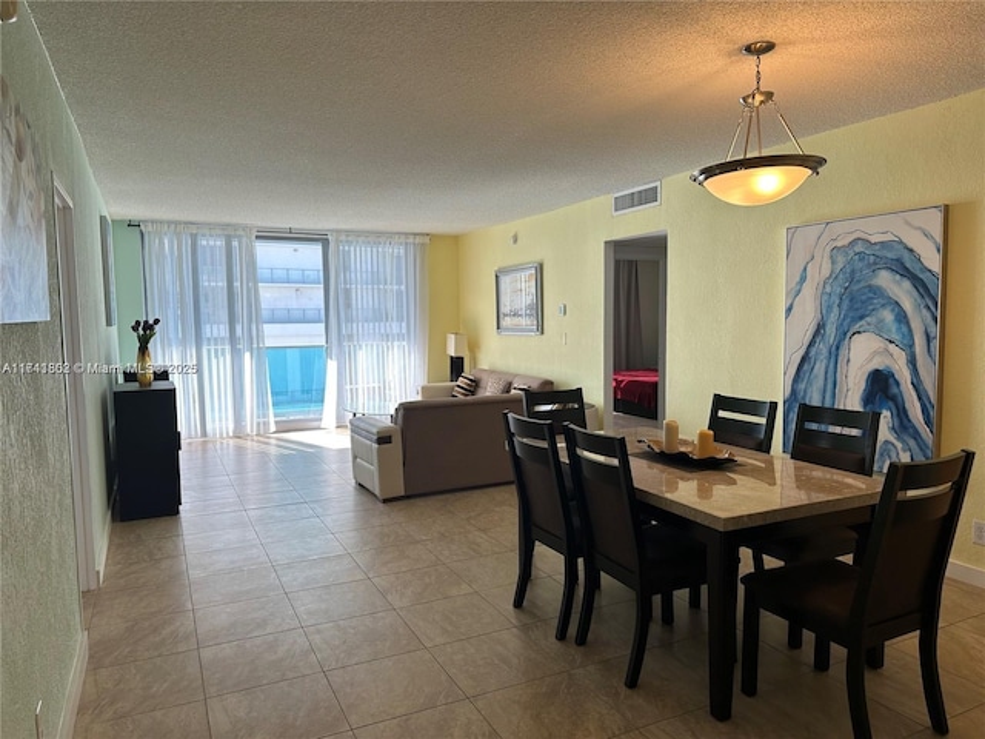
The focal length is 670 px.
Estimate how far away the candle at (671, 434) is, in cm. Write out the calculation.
Edge pixels: (671, 419), (670, 453)
Actual size ≈ 15.0 cm
Size in pixels = √((671 − 670)² + (453 − 419)²) = 34 px
Distance = focal length × actual size ÷ size in pixels = 670 × 15.0 ÷ 34 = 295.6 cm
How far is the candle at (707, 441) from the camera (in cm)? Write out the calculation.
Edge pixels: (705, 428), (705, 458)
Actual size ≈ 12.7 cm
Size in pixels = 458 − 428 = 30 px
Distance = focal length × actual size ÷ size in pixels = 670 × 12.7 ÷ 30 = 283.6 cm
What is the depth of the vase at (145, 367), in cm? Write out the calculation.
Edge pixels: (144, 347), (144, 388)
Actual size ≈ 29.5 cm
Size in pixels = 388 − 347 = 41 px
Distance = focal length × actual size ÷ size in pixels = 670 × 29.5 ÷ 41 = 482.1 cm
